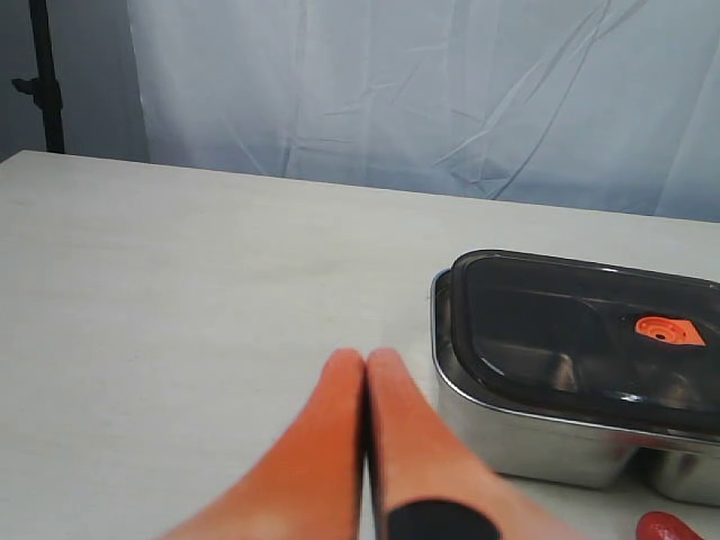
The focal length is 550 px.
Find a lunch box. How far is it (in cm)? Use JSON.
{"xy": [528, 432], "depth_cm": 30.2}
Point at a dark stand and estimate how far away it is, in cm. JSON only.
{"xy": [42, 78], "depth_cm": 69.9}
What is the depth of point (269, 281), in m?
0.49
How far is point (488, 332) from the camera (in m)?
0.34
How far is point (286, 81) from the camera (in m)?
0.70
